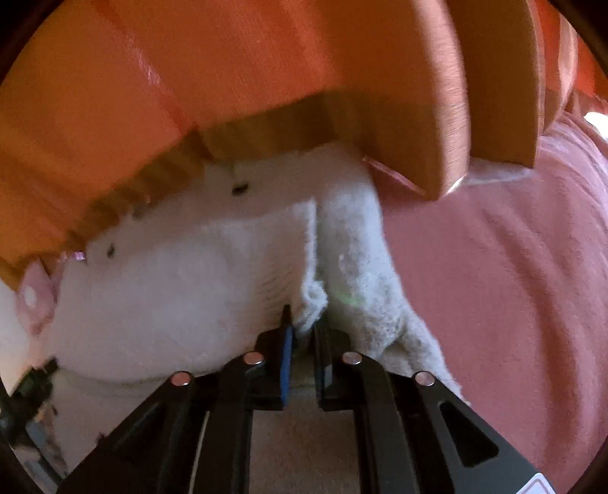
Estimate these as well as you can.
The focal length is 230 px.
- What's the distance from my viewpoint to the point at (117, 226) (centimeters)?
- 27.5 cm.
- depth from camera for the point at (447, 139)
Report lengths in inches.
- 5.0 in.
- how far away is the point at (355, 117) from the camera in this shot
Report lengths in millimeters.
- 167 mm.
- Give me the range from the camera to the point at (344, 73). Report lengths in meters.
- 0.137 m.
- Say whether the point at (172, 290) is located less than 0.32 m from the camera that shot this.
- Yes.
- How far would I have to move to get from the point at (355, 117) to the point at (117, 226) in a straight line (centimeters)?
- 35.6 cm.
